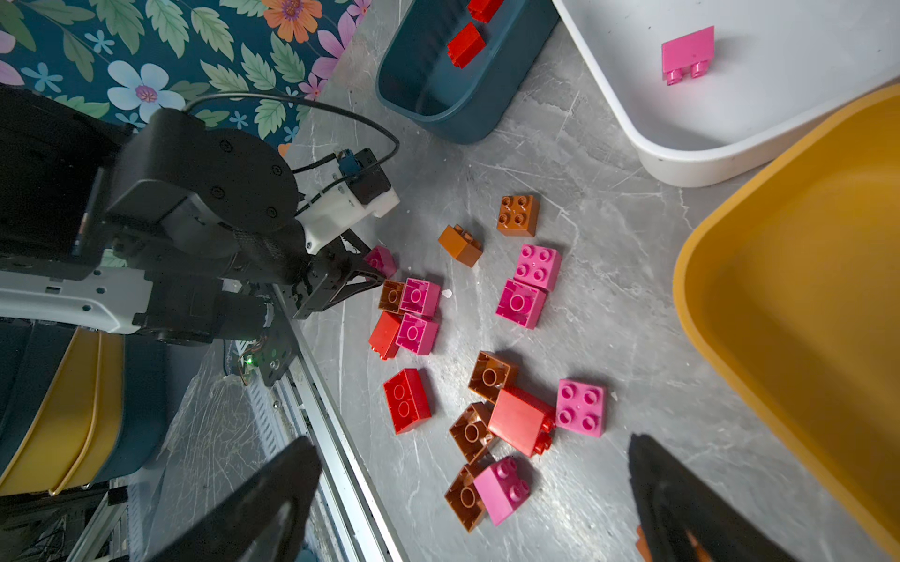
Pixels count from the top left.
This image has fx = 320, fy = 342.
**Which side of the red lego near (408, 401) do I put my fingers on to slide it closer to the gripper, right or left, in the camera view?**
left

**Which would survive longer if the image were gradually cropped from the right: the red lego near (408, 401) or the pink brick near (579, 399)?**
the red lego

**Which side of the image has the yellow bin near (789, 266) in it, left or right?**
right

